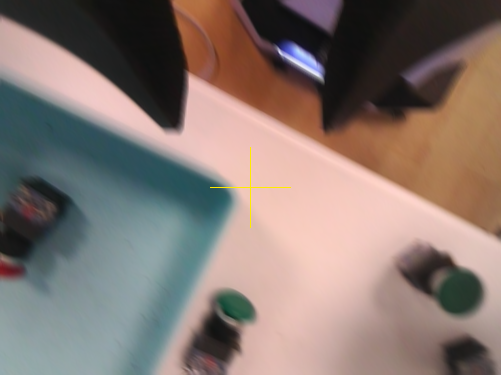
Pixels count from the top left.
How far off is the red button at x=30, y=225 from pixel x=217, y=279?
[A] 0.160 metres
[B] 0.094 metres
A
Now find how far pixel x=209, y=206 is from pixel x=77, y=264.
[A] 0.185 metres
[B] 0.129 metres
B
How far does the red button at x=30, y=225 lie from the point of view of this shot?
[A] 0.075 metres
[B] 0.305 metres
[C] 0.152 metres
B
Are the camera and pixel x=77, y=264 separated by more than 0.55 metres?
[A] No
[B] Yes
A
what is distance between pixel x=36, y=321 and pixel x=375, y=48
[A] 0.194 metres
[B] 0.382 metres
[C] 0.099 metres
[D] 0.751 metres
B
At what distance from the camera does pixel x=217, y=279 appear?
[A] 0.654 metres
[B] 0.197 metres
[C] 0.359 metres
C
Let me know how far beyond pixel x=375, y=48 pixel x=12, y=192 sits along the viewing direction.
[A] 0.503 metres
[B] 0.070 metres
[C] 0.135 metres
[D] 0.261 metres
D
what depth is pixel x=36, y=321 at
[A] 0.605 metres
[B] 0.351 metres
B
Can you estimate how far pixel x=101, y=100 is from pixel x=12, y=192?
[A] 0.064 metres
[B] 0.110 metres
B
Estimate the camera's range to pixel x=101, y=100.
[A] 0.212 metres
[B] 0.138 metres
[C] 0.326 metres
C
